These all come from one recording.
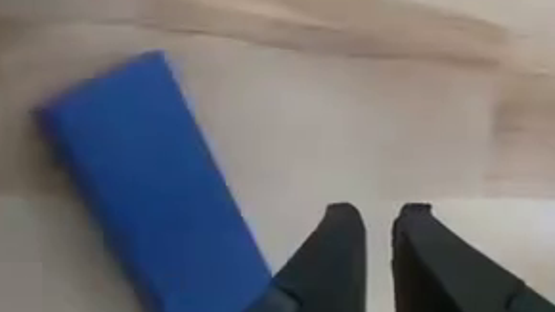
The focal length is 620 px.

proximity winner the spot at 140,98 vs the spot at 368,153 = spot at 140,98
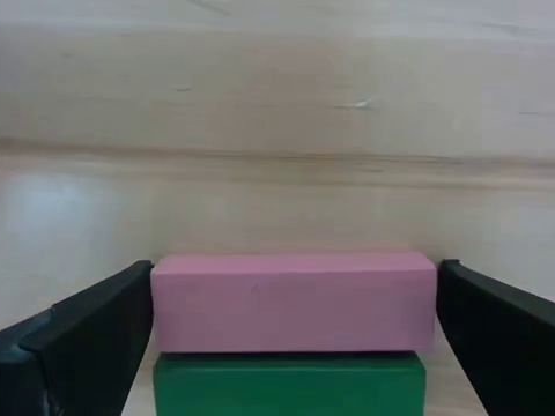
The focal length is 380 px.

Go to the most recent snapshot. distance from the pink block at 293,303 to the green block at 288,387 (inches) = 0.9
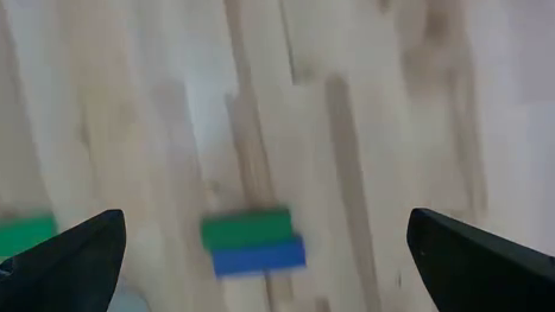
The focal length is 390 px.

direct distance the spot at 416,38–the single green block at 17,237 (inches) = 14.4
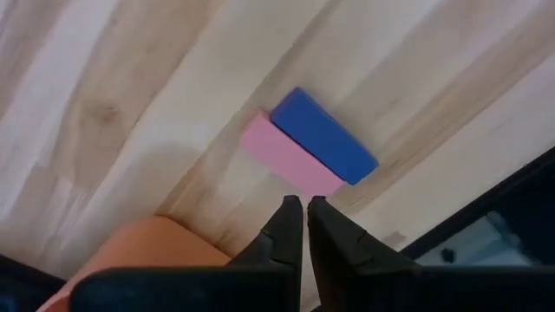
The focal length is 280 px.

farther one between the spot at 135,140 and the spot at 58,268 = spot at 58,268
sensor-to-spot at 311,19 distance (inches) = 6.2
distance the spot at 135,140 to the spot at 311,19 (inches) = 5.4
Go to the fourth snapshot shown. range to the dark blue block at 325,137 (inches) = 7.1
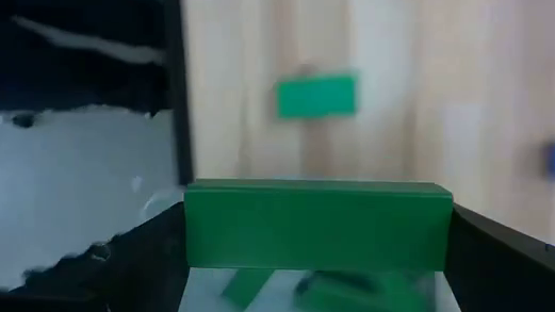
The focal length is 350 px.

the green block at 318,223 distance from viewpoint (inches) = 3.6
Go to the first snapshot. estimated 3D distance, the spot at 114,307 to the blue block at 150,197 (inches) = 1.0
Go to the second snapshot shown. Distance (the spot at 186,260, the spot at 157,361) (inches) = 1.2
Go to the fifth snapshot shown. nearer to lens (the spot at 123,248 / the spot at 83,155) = spot at 123,248
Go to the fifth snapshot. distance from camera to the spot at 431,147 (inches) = 9.8
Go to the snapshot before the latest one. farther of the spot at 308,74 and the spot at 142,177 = spot at 142,177
